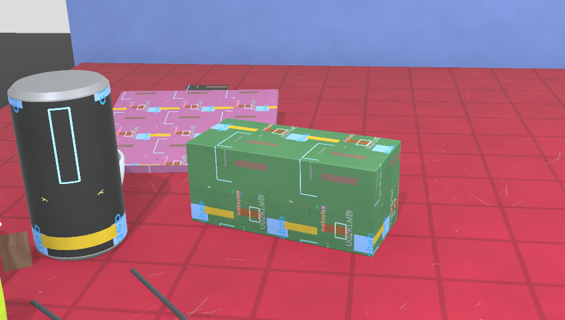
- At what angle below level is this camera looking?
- 22 deg
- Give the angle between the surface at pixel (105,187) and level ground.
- 90 deg
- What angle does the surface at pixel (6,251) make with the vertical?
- 0 deg
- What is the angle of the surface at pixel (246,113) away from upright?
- 80 deg
